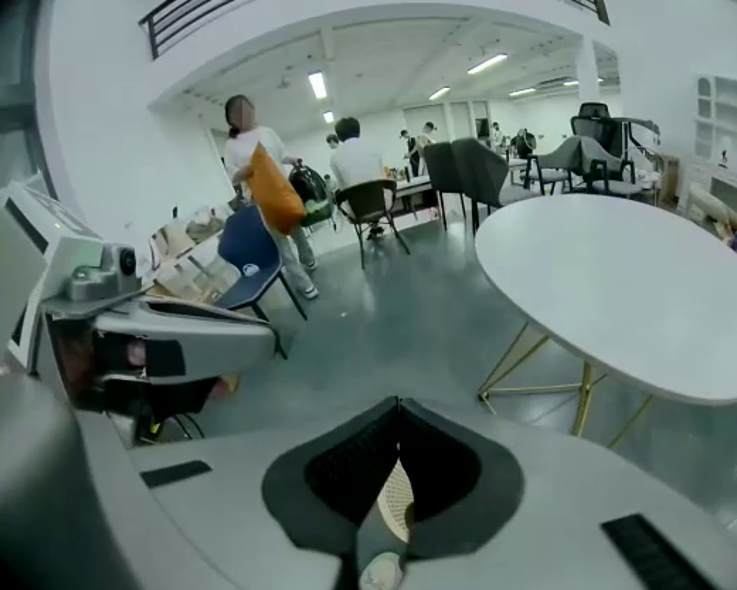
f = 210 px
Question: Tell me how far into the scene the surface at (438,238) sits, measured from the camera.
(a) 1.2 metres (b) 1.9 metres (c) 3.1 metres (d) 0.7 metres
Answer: b

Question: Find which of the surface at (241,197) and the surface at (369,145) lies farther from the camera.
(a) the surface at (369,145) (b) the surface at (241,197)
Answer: b

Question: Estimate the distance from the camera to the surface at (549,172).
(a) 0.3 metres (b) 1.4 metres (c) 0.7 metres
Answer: b

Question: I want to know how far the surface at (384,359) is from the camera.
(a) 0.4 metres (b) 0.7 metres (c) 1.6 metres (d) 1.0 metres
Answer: d

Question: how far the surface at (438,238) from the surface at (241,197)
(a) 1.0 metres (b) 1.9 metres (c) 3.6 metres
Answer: b

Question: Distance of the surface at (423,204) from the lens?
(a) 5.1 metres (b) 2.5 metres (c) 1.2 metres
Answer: b

